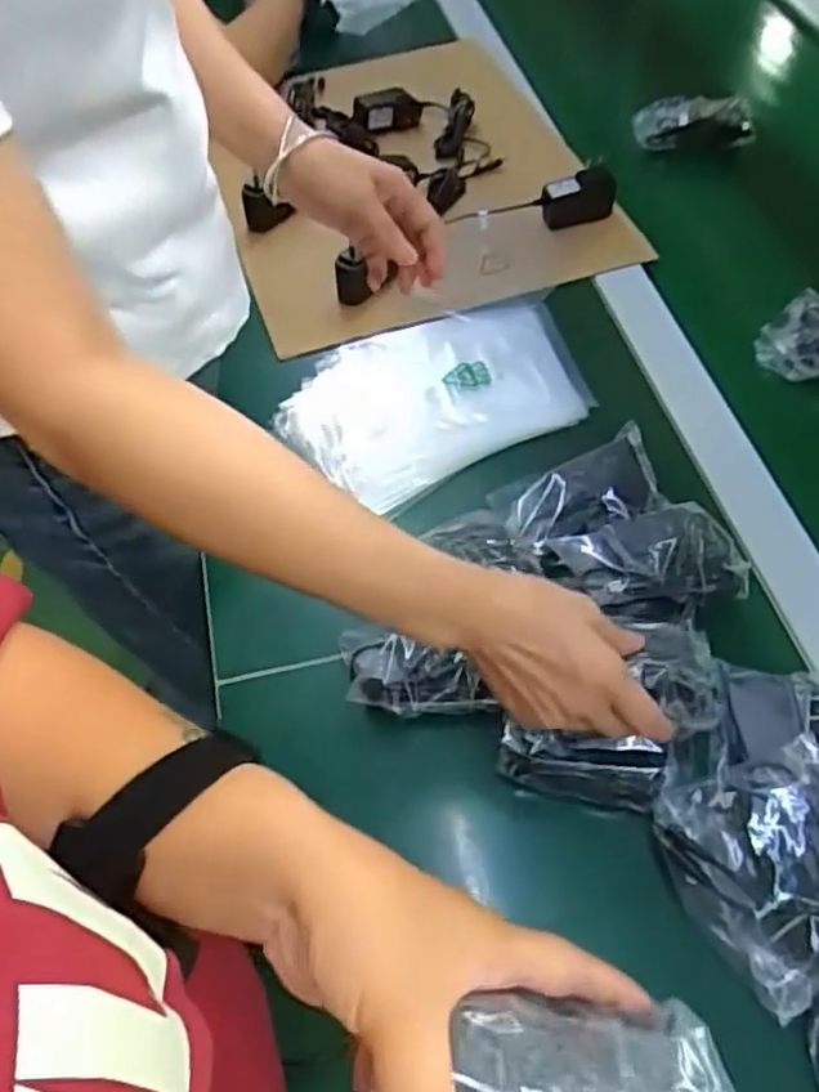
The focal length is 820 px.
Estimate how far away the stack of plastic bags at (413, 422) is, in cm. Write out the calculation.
Edges: (283, 443), (547, 311)
Real size ≈ 26.2 cm
Apparent size = √((547 − 283)² + (443 − 311)²) = 295 px
Depth = focal length × real size / apparent size = 820 × 26.2 / 295 = 72.8 cm
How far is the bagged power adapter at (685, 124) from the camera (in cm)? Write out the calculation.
Edges: (631, 126), (752, 119)
Real size ≈ 13.4 cm
Apparent size = √((752 − 631)² + (126 − 119)²) = 121 px
Depth = focal length × real size / apparent size = 820 × 13.4 / 121 = 90.8 cm
